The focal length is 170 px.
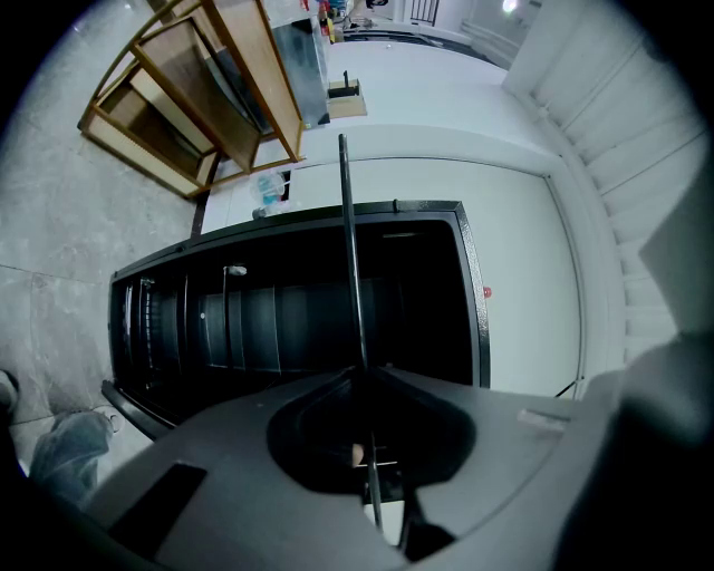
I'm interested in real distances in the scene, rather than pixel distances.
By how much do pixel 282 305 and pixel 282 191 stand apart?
595mm

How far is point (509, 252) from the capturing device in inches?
31.17

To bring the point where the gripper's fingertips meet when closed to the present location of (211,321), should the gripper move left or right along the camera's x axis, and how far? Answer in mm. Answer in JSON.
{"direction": "left", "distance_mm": 557}

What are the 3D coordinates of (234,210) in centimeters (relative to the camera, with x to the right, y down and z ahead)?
(-58.4, -35.1, 65.1)

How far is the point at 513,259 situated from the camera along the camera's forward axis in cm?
78.6

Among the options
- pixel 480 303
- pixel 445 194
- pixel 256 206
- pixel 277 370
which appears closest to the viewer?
pixel 480 303

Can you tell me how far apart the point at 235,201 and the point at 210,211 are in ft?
0.561

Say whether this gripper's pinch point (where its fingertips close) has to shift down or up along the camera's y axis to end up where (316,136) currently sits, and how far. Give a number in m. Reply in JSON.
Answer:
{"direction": "up", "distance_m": 0.823}

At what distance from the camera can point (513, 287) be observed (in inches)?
30.03

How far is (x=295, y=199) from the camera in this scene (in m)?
0.824

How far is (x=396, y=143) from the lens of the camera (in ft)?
2.558

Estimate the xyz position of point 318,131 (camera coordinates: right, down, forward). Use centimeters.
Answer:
(-20.4, -77.7, 66.4)

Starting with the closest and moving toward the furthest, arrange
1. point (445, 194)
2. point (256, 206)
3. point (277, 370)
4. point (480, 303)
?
point (480, 303) < point (277, 370) < point (256, 206) < point (445, 194)

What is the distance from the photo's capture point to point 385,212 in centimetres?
22.8

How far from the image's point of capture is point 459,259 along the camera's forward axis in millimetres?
216

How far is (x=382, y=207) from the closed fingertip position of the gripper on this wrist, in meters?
0.203

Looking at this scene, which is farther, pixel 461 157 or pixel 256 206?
pixel 461 157

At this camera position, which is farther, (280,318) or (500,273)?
(500,273)

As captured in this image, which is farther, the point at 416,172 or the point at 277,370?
the point at 416,172

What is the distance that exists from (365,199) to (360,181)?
4.83 inches

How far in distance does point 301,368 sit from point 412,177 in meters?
1.070

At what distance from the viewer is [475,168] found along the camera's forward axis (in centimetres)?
86.4

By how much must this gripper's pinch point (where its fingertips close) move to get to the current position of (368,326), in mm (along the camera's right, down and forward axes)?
(22, 74, 394)

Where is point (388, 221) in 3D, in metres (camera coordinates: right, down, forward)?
(0.042, -0.089, 0.227)

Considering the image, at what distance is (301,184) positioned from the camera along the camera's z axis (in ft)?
2.747

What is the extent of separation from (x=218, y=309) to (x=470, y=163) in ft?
5.248

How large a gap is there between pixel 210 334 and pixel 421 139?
138.7 cm
